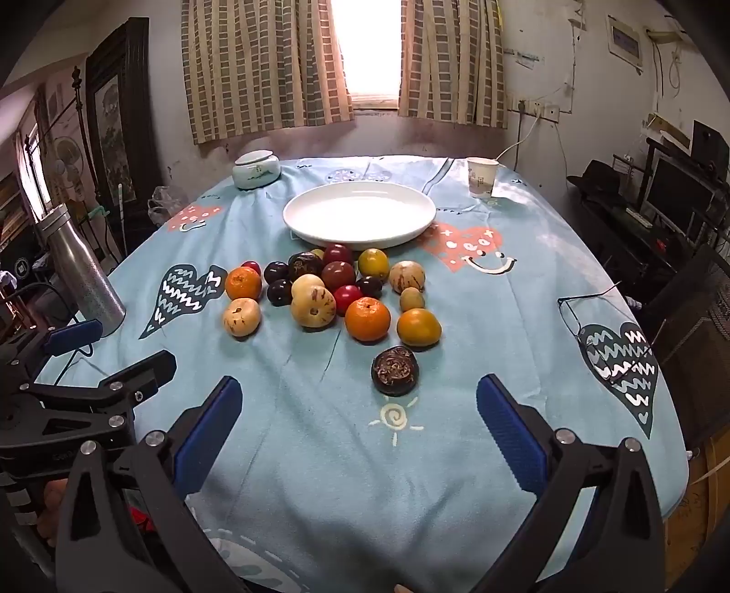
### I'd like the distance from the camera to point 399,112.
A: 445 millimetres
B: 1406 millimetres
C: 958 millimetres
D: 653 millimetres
C: 958 millimetres

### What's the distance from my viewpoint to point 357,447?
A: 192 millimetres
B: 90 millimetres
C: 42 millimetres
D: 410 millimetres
A: 192 millimetres

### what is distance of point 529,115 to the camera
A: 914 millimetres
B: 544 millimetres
A: 914 millimetres

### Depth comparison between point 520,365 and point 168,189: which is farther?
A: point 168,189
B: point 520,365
A: point 168,189

